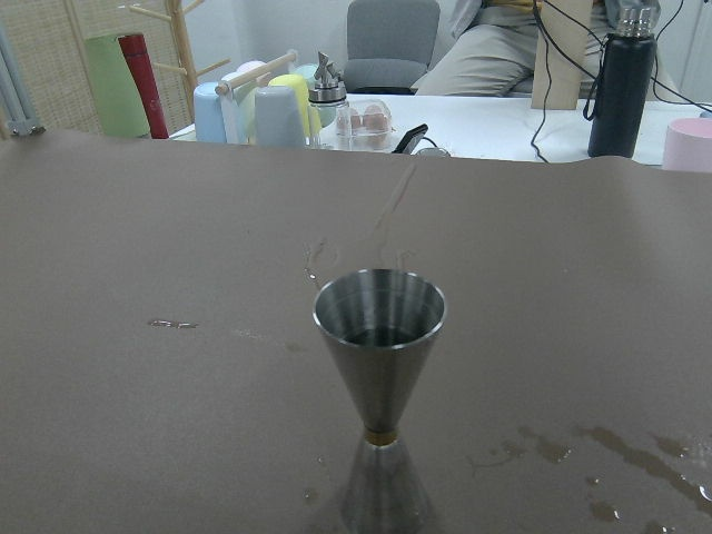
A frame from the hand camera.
Between the point at (392,65) and the point at (144,118), how far is it? Report lengths in inches.
63 inches
Depth estimate for the point at (392,65), please. Report lengths in inches.
88 inches
Can you see whether the point at (635,176) or the point at (238,279) is farther from the camera?
The point at (635,176)
Checking: how far is the point at (27,156) from my camera right now? Report lengths in inches.
28 inches
